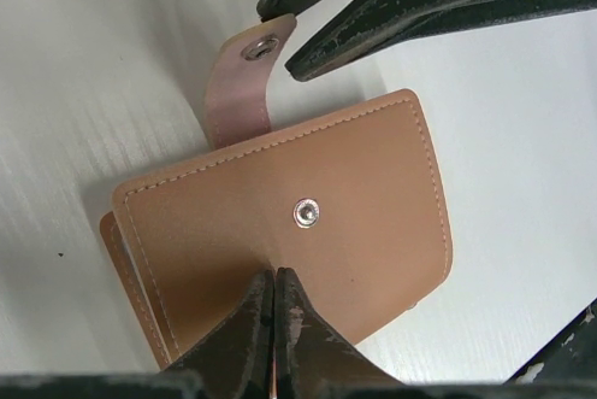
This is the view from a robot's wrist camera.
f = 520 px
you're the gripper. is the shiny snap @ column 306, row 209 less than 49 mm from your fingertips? yes
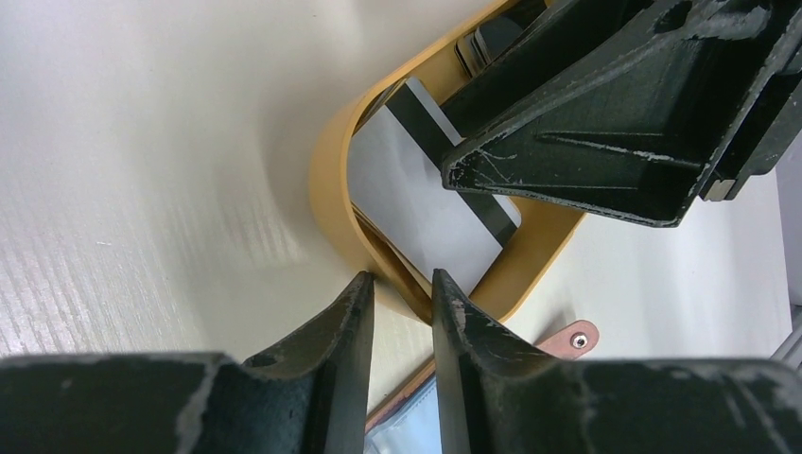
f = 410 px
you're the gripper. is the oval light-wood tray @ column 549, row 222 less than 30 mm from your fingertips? no
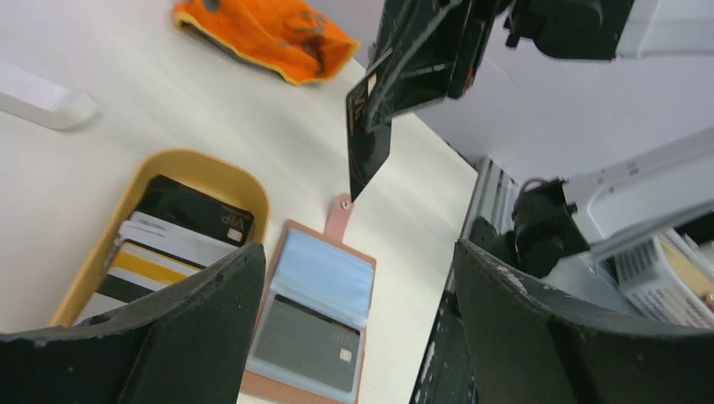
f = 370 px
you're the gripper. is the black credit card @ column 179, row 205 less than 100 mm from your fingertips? no
